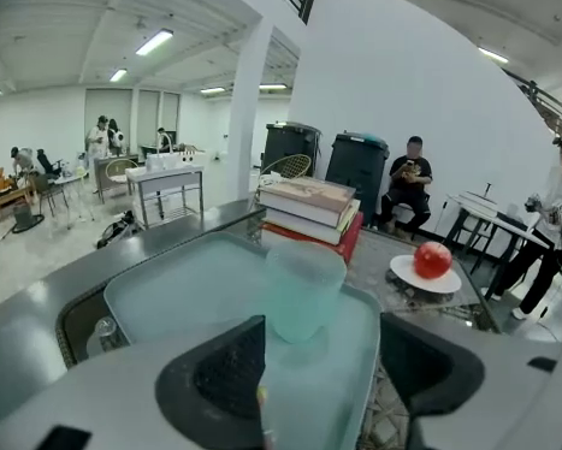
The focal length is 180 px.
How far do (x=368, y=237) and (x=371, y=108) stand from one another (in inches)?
94.02

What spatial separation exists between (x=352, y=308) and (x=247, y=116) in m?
2.418

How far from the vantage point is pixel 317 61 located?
217.2 centimetres

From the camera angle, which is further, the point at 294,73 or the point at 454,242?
the point at 294,73

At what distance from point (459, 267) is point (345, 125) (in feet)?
8.070

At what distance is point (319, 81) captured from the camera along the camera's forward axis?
2.249 m

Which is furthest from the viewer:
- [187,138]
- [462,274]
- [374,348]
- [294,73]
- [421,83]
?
[187,138]

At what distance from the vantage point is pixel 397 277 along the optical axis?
0.318 meters

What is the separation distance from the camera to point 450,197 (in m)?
1.057

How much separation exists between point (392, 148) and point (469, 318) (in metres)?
2.423

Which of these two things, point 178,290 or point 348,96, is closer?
point 178,290

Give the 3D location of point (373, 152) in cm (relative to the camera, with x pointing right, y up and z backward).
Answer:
(86.8, 71.9, -153.4)

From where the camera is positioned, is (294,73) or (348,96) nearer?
(348,96)

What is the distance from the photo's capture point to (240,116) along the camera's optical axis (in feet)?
6.751

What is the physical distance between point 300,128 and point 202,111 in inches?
233.29

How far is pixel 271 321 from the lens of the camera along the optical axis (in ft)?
0.658

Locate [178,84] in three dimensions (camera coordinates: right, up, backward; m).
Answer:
(-3.560, 4.531, -4.984)

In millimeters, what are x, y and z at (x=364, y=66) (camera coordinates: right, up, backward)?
(1014, 2195, -1851)

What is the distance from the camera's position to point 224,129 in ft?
19.248

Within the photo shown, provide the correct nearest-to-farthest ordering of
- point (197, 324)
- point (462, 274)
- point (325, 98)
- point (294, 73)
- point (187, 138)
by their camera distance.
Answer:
point (197, 324)
point (462, 274)
point (325, 98)
point (294, 73)
point (187, 138)

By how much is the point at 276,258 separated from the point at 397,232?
87.59 inches

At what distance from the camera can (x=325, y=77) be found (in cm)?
218.3

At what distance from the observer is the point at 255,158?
6.078m
